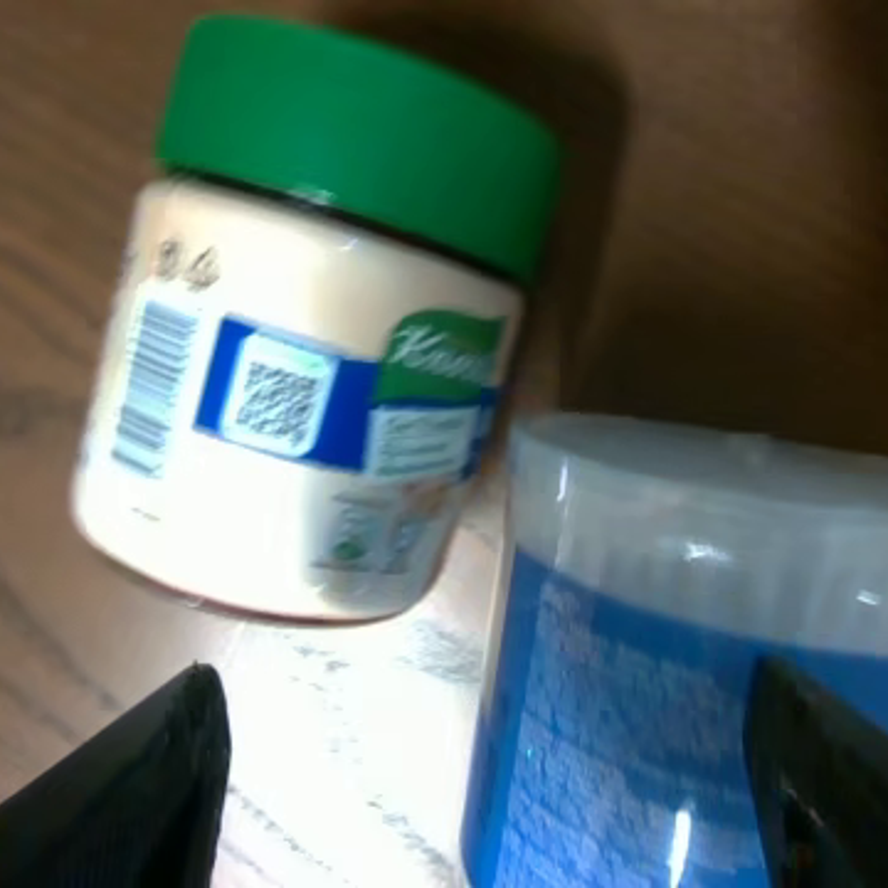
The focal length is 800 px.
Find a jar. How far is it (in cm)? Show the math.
Pixel: (341, 218)
Edge pixels: (124, 277), (502, 382)
Apparent span = sqrt((502 - 124)**2 + (382 - 277)**2) = 392 px
True span ~ 6.0 cm
Depth = focal length * true span / apparent span = 800 * 6.0 / 392 = 12.2 cm
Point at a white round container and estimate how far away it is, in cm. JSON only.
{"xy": [714, 551], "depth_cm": 9.8}
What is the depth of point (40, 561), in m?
0.191
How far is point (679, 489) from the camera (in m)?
0.101
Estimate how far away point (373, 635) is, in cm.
18.3
